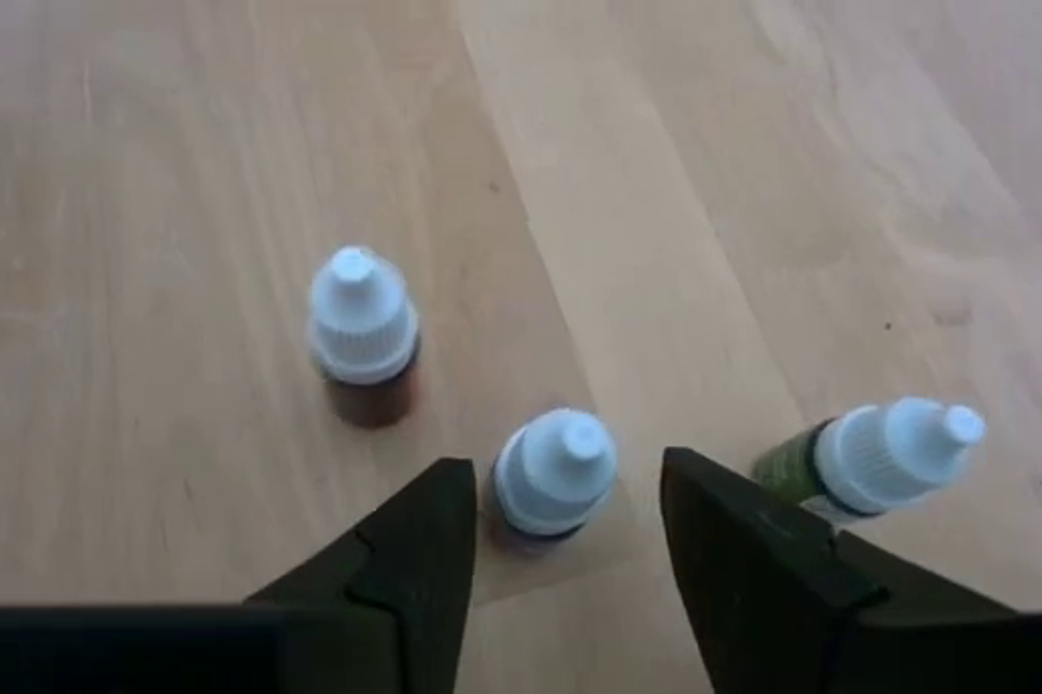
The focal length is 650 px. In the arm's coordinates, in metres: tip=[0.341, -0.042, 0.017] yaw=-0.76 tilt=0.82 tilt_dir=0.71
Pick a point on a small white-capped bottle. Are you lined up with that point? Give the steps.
Small white-capped bottle: at (554, 475)
Spot straight below the gripper: (570, 475)
Error right in the picture ~ -0.004 m
Error up in the picture ~ -0.003 m
Picture right, in the arm's axes = (cos(yaw), sin(yaw)) = (cos(-0.76), sin(-0.76)) = (0.725, -0.689)
Picture up, in the arm's axes = (-sin(yaw), cos(yaw)) = (0.689, 0.725)
Move = error right * picture right + error up * picture up = -0.004 * (0.725, -0.689) + (-0.003) * (0.689, 0.725) = (-0.005, 0.001) m
Target = tip + move = (0.341, -0.042) + (-0.005, 0.001) = (0.336, -0.041) m
Length of the move = sqrt((-0.005)**2 + 0.001**2) = 0.005 m
Lined up (within 0.02 m)? 0.005 < 0.02, so yes
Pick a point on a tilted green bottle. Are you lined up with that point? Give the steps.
Tilted green bottle: at (861, 459)
Spot straight below the gripper: (570, 475)
Error right in the picture ~ 0.046 m
Error up in the picture ~ 0.001 m
Picture right, in the arm's axes = (cos(yaw), sin(yaw)) = (cos(-0.76), sin(-0.76)) = (0.725, -0.689)
Picture up, in the arm's axes = (-sin(yaw), cos(yaw)) = (0.689, 0.725)
Move = error right * picture right + error up * picture up = 0.046 * (0.725, -0.689) + 0.001 * (0.689, 0.725) = (0.034, -0.031) m
Target = tip + move = (0.341, -0.042) + (0.034, -0.031) = (0.375, -0.073) m
Length of the move = sqrt(0.034**2 + (-0.031)**2) = 0.046 m
Lined up (within 0.02 m)? 0.046 >= 0.02, so no
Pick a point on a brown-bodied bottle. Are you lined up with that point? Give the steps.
Brown-bodied bottle: at (361, 332)
Spot straight below the gripper: (570, 475)
Error right in the picture ~ -0.035 m
Error up in the picture ~ 0.015 m
Picture right, in the arm's axes = (cos(yaw), sin(yaw)) = (cos(-0.76), sin(-0.76)) = (0.725, -0.689)
Picture up, in the arm's axes = (-sin(yaw), cos(yaw)) = (0.689, 0.725)
Move = error right * picture right + error up * picture up = -0.035 * (0.725, -0.689) + 0.015 * (0.689, 0.725) = (-0.015, 0.035) m
Target = tip + move = (0.341, -0.042) + (-0.015, 0.035) = (0.326, -0.007) m
Length of the move = sqrt((-0.015)**2 + 0.035**2) = 0.038 m
Lined up (within 0.02 m)? 0.038 >= 0.02, so no
